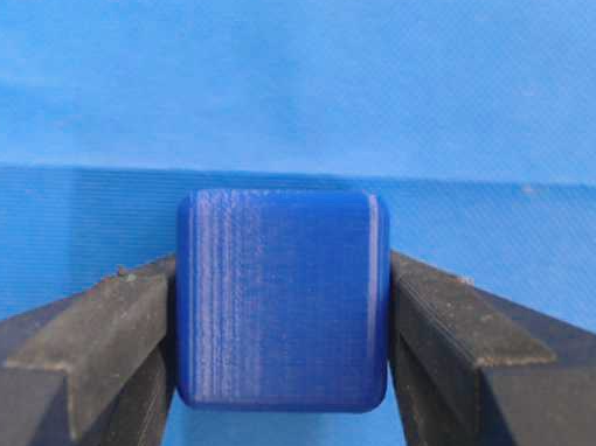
[request] dist point (149, 183) to point (30, 307)? Use cm. Leave out the unit.
[reply] 4.0
[request] Say how far the blue cloth located at (288, 70) is from point (75, 231). Use cm. Leave out the unit.
[reply] 6.1
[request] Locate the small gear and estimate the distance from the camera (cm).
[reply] No small gear in this image.
